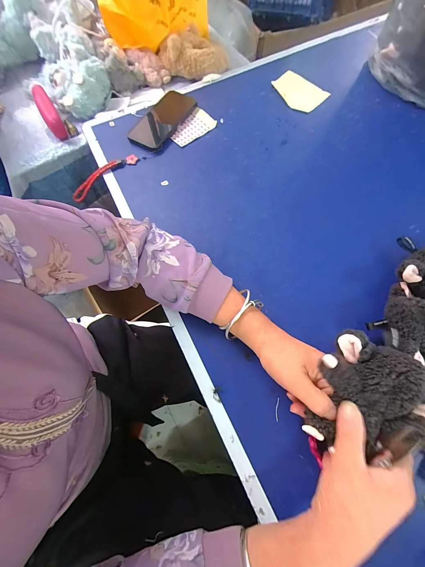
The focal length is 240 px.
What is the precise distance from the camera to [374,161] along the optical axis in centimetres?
47.5

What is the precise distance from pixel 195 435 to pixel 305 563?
630 mm

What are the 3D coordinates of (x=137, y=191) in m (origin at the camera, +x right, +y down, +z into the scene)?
(-0.143, -0.175, 0.467)

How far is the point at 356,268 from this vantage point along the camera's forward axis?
16.22 inches

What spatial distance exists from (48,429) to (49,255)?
0.597 feet

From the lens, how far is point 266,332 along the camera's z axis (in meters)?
0.307

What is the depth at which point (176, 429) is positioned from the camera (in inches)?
31.10

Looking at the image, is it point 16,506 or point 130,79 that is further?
point 130,79

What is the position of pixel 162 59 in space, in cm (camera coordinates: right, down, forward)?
(-11.7, -52.8, 57.5)

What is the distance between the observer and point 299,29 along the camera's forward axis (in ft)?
3.601

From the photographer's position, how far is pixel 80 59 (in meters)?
0.512

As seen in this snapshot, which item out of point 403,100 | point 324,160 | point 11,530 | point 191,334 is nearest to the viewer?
point 11,530

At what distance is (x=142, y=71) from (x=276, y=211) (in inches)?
19.08

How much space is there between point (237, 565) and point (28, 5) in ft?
3.377

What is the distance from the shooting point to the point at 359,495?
8.48 inches

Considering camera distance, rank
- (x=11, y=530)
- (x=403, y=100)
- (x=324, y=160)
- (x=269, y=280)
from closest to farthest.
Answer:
(x=11, y=530), (x=269, y=280), (x=324, y=160), (x=403, y=100)

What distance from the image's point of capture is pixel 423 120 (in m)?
0.513

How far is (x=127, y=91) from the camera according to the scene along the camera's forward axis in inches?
22.34

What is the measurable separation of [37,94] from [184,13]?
380 mm

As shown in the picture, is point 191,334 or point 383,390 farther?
point 191,334

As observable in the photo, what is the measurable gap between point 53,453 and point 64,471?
0.037 m

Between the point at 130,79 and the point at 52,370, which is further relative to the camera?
the point at 130,79

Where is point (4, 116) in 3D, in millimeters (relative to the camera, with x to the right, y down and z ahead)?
(-482, -386, 566)
